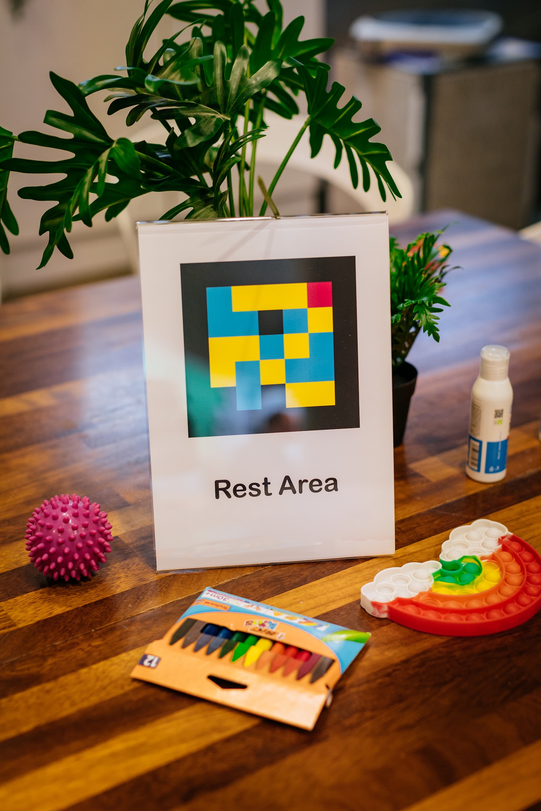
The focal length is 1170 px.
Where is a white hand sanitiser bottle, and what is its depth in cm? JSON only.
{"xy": [490, 417], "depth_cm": 107.1}
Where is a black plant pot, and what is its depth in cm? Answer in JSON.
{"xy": [402, 399], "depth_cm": 111.2}
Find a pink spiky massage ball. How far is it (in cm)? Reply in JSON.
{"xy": [68, 537], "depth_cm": 95.8}
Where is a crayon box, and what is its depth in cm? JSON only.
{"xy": [252, 658], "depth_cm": 88.9}
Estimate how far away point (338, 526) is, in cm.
101.1
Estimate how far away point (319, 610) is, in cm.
95.3
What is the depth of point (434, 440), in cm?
118.6
